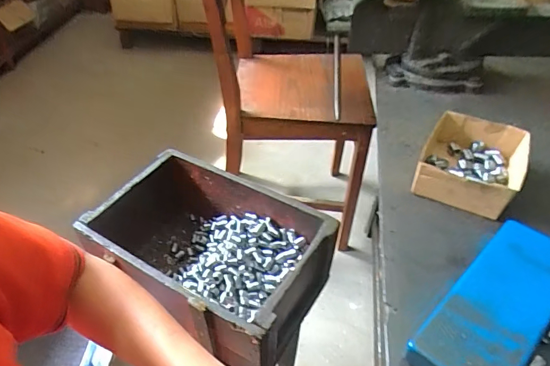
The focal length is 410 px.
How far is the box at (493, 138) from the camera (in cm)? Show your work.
Edges: (422, 147), (524, 181)
Physical size ≈ 15.6 cm
Size in pixels = √((524 − 422)² + (181 − 147)²) = 108 px
Depth = focal length × physical size / size in pixels = 410 × 15.6 / 108 = 59.2 cm
